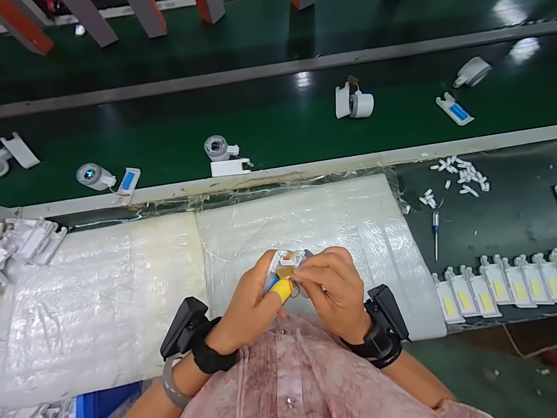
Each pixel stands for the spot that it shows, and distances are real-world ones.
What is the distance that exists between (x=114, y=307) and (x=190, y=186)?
1.090 ft

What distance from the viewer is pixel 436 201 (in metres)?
0.591

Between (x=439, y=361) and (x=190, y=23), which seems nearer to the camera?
(x=190, y=23)

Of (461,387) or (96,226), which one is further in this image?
(461,387)

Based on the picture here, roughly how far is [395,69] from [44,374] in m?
1.165

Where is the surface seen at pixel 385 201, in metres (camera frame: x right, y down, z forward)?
(0.265, -0.018, 0.584)

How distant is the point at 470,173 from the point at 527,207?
0.468ft

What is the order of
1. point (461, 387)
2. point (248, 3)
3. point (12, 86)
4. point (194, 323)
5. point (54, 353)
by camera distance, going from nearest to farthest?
point (194, 323) < point (54, 353) < point (248, 3) < point (12, 86) < point (461, 387)

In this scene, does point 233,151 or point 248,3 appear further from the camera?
point 248,3

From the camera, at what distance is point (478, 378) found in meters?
1.131

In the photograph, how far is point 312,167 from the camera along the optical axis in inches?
24.60

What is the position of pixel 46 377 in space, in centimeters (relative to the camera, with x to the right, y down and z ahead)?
(-50.0, 36.4, 50.8)

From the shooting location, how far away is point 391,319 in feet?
1.070

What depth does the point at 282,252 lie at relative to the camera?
286 mm

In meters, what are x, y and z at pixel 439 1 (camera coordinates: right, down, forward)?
(0.871, -1.124, 1.276)

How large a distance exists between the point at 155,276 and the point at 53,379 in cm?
29.1

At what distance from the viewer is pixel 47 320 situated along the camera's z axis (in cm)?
54.1

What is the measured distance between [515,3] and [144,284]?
1.803m

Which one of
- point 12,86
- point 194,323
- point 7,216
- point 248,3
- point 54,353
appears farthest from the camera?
point 12,86

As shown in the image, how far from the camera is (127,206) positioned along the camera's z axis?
0.612 meters

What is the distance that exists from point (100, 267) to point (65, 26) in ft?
2.810

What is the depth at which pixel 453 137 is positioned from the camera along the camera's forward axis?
0.631 m

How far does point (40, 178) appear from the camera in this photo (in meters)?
0.704
